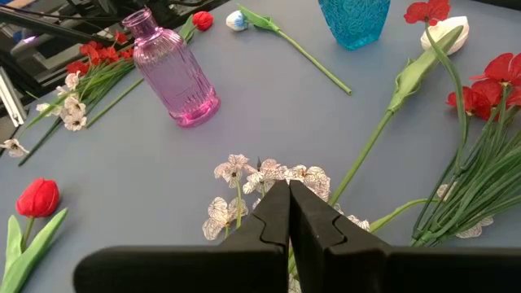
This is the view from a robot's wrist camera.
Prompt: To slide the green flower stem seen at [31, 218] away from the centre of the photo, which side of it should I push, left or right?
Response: right

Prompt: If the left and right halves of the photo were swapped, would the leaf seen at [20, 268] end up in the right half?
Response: yes

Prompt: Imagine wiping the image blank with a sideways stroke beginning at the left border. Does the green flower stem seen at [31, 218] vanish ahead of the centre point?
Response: yes

